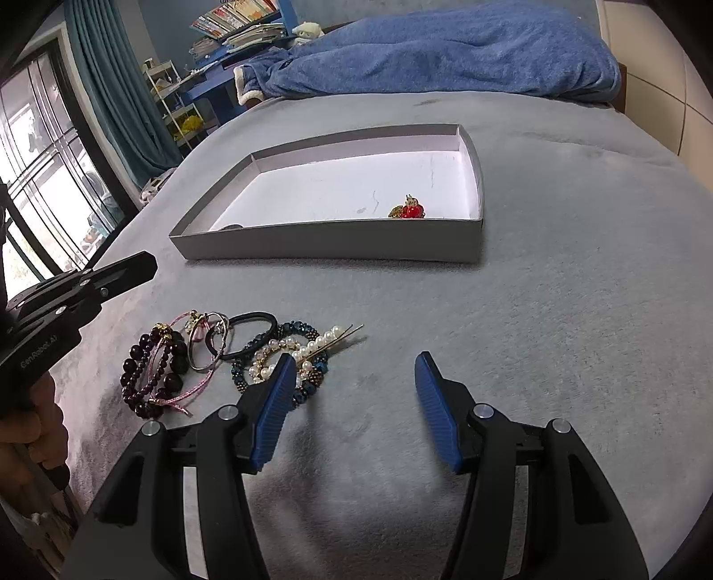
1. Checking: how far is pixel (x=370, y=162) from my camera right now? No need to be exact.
approximately 30 centimeters
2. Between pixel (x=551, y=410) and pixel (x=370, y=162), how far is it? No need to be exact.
approximately 30 centimeters
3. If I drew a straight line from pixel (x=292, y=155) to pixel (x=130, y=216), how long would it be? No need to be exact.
approximately 207 centimeters
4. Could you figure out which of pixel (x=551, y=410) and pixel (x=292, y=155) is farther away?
pixel (x=292, y=155)
